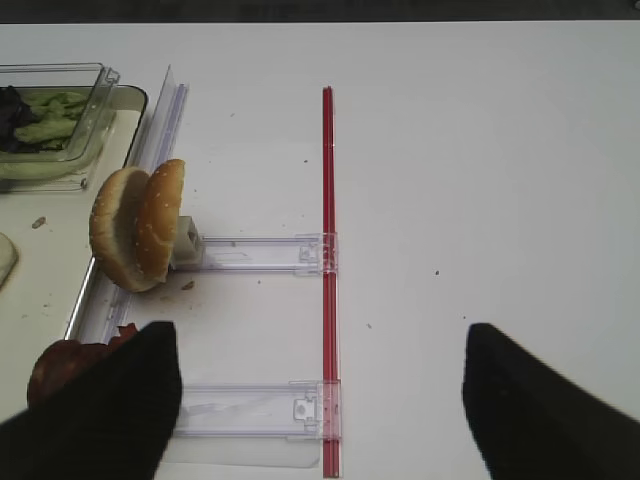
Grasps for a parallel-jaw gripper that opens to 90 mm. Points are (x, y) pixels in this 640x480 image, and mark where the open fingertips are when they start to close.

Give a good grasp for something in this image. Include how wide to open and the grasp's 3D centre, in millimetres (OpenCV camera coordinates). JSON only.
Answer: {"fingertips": [[81, 216], [205, 216]], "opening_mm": 88, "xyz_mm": [-128, -6, 349]}

